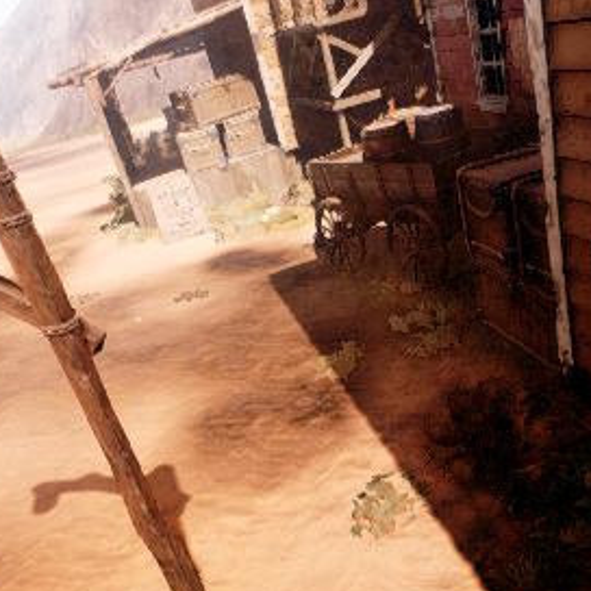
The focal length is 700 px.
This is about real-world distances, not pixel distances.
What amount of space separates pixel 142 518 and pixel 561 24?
3.78 metres

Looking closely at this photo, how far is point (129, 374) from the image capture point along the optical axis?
9.49 metres

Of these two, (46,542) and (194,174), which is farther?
(194,174)

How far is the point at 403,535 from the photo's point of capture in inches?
195

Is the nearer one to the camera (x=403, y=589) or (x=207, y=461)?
(x=403, y=589)

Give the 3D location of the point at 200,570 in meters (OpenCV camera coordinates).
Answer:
(-0.74, 2.17, 5.25)

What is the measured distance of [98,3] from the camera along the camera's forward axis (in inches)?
2738

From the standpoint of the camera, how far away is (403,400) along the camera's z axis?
22.3 feet

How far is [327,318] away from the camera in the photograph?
372 inches

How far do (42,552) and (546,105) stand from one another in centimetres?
537

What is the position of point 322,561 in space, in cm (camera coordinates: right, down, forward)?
(21, 199, 491)

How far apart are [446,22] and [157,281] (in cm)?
659

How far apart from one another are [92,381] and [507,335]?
4.53 meters

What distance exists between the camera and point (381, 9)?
1382 centimetres

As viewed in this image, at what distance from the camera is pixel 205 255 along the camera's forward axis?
1425 centimetres

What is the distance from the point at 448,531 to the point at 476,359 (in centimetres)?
269

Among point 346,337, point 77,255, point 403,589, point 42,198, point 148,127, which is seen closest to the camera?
point 403,589

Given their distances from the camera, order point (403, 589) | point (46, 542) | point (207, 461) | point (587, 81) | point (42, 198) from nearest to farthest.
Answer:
point (587, 81), point (403, 589), point (46, 542), point (207, 461), point (42, 198)

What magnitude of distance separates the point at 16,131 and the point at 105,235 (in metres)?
59.7

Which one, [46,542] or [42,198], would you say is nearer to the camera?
[46,542]

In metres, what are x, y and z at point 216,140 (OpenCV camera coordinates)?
(-1.79, -3.50, 17.50)

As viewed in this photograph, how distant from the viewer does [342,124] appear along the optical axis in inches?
558

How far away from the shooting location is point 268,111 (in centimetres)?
1820
